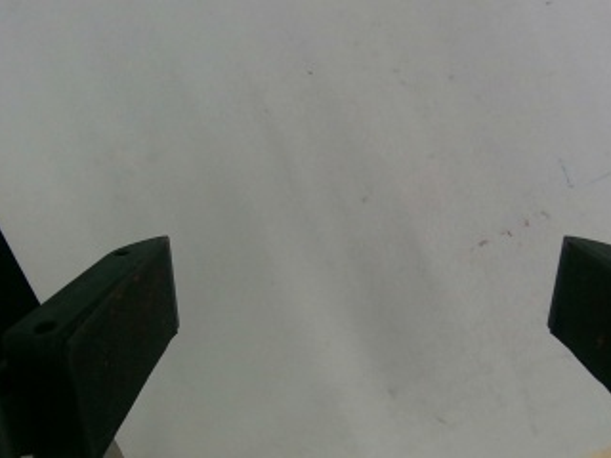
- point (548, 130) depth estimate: 6.9in
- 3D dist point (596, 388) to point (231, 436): 6.9in
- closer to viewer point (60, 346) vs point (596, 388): point (60, 346)
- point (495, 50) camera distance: 6.8in
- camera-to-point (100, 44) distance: 7.5in
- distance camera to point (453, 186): 7.1in
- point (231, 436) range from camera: 8.1in
